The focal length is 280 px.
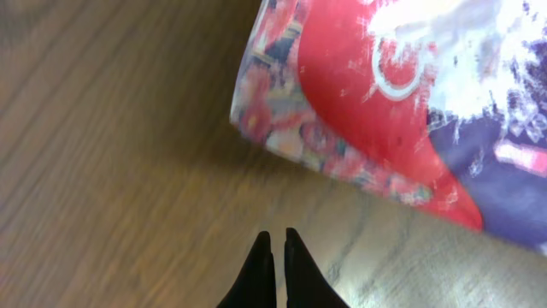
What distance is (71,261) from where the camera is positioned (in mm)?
176

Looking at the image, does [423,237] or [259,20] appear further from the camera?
[423,237]

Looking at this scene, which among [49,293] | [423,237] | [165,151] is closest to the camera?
[423,237]

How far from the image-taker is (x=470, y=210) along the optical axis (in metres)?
0.085

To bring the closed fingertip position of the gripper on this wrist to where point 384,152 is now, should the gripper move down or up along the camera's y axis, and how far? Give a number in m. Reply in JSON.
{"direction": "up", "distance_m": 0.035}

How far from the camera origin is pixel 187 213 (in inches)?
6.27

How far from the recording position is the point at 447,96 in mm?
76

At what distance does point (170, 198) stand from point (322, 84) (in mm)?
116

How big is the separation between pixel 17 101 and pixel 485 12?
24.4 cm

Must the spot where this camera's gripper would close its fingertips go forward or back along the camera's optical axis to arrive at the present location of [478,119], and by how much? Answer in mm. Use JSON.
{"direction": "back", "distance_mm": 18}

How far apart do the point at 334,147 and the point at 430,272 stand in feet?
0.319

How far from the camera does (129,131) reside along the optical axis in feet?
0.535

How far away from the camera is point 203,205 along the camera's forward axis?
0.515ft

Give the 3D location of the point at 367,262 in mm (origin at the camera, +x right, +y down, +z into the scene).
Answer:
(49, 56, 142)

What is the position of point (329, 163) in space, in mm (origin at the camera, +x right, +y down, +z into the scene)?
(20, 4, 93)

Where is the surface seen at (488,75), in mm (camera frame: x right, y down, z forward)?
(60, -21, 75)

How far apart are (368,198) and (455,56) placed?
8.2cm

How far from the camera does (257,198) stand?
0.495 feet

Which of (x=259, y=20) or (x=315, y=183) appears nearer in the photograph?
(x=259, y=20)

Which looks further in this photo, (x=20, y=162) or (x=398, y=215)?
(x=20, y=162)

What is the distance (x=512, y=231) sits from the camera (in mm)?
85

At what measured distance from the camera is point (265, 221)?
0.151m

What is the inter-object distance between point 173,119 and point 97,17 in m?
0.077

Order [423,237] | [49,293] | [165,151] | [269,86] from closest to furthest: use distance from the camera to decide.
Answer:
[269,86] → [423,237] → [165,151] → [49,293]

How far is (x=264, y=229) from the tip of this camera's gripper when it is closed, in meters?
0.057

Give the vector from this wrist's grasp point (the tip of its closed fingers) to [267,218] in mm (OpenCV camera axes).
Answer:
(-2, 1, 56)

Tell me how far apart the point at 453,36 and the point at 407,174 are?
0.041m
